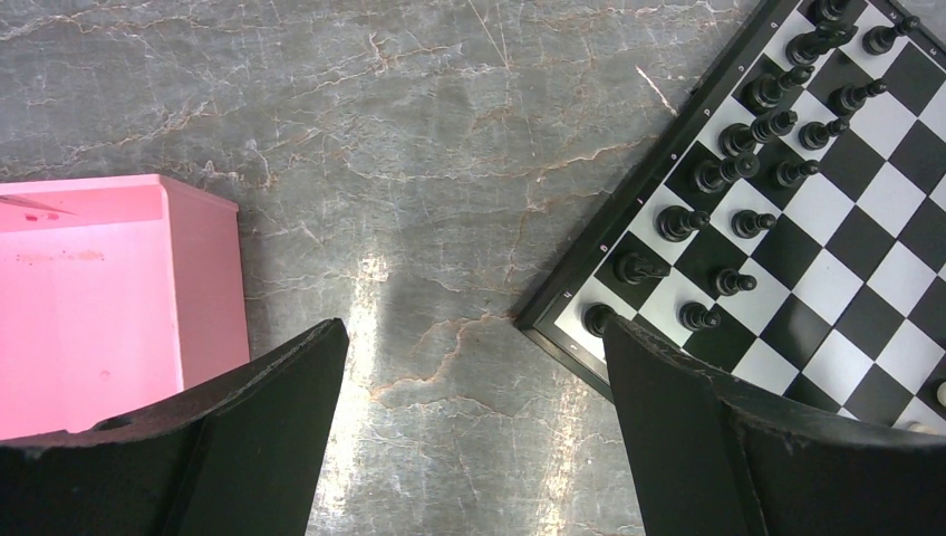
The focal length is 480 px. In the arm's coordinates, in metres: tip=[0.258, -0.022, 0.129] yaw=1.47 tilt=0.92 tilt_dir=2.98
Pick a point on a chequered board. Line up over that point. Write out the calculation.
Chequered board: pixel (832, 335)
Going straight down, the gripper lands at: (459, 311)
Offset right in the picture: about 0.208 m
Offset up in the picture: about -0.013 m
Picture right, in the arm's axes = (cos(yaw), sin(yaw)) = (cos(1.47), sin(1.47)) = (0.101, 0.995)
Picture up, in the arm's axes = (-sin(yaw), cos(yaw)) = (-0.995, 0.101)
Move = offset right * picture right + offset up * picture up = 0.208 * (0.101, 0.995) + (-0.013) * (-0.995, 0.101) = (0.034, 0.206) m
Goal = tip + move = (0.258, -0.022) + (0.034, 0.206) = (0.292, 0.184) m
Distance to move = sqrt(0.034^2 + 0.206^2) = 0.209 m
Lined up before moving (within 0.02 m)? 0.209 >= 0.02, so no
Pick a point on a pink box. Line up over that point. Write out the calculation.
Pink box: pixel (123, 313)
Going straight down, the gripper lands at: (459, 311)
Offset right in the picture: about -0.175 m
Offset up in the picture: about 0.000 m
Picture right, in the arm's axes = (cos(yaw), sin(yaw)) = (cos(1.47), sin(1.47)) = (0.101, 0.995)
Picture up, in the arm's axes = (-sin(yaw), cos(yaw)) = (-0.995, 0.101)
Move = offset right * picture right + offset up * picture up = -0.175 * (0.101, 0.995) + 0.000 * (-0.995, 0.101) = (-0.018, -0.174) m
Goal = tip + move = (0.258, -0.022) + (-0.018, -0.174) = (0.240, -0.196) m
Distance to move = sqrt((-0.018)^2 + (-0.174)^2) = 0.175 m
Lined up before moving (within 0.02 m)? 0.175 >= 0.02, so no
